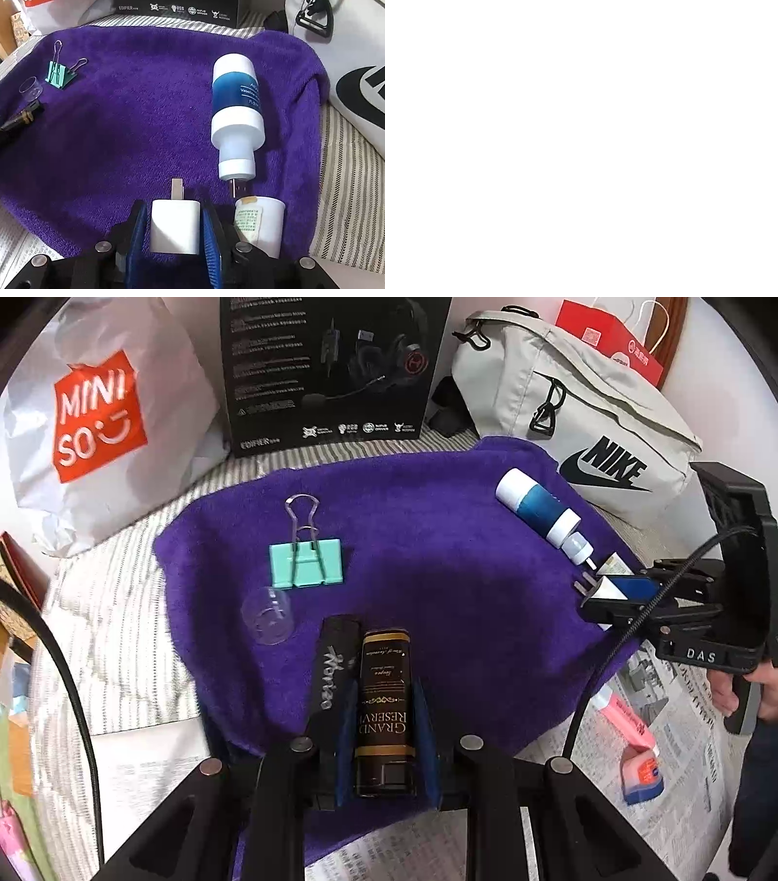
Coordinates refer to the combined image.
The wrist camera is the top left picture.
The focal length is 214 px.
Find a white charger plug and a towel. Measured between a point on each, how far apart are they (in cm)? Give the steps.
White charger plug: pixel (175, 232), depth ≈ 10.1 cm
Towel: pixel (117, 131), depth ≈ 17.0 cm
Difference across the image ≈ 7.3 cm
Depth difference = 17.0 - 10.1 = 6.9 cm
Straight-line distance = sqrt(difference across the image^2 + depth difference^2) = sqrt(7.3^2 + 6.9^2) = 10.0 cm
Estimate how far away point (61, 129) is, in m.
0.18
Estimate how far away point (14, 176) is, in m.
0.16
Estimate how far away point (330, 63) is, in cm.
13.5
